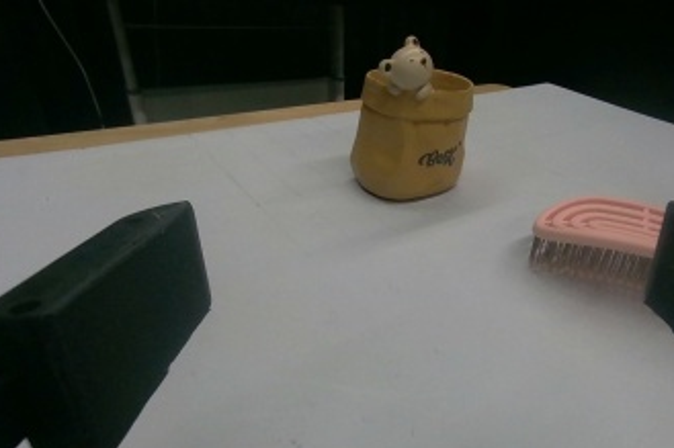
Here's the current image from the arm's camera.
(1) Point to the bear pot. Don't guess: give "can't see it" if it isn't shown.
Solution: (412,133)
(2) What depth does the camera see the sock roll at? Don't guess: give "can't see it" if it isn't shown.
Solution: can't see it
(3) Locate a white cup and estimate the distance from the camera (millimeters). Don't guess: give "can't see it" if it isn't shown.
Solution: can't see it
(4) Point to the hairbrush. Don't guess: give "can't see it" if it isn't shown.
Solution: (597,226)
